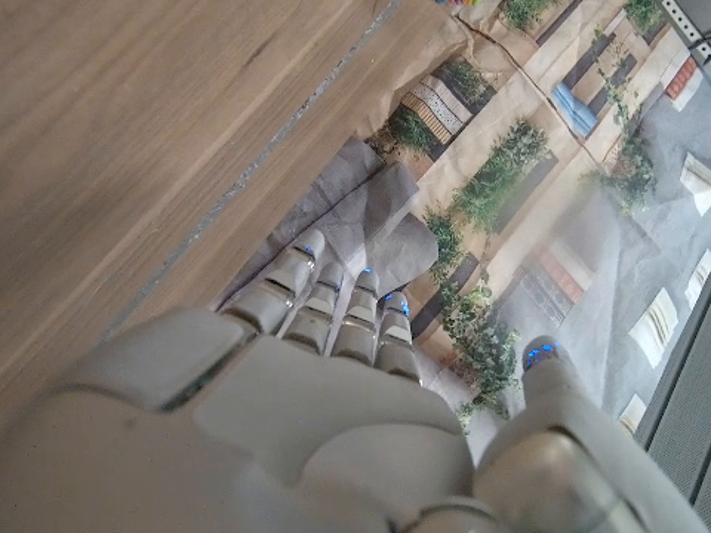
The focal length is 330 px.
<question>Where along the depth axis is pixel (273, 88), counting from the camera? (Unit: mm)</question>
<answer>272 mm</answer>
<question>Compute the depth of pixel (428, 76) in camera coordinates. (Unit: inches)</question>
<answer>26.4 in</answer>
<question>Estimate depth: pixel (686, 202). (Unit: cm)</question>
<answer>71.6 cm</answer>
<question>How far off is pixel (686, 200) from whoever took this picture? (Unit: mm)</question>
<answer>717 mm</answer>
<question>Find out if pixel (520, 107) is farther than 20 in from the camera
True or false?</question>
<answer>true</answer>
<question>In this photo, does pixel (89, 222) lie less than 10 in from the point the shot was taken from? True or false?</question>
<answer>true</answer>
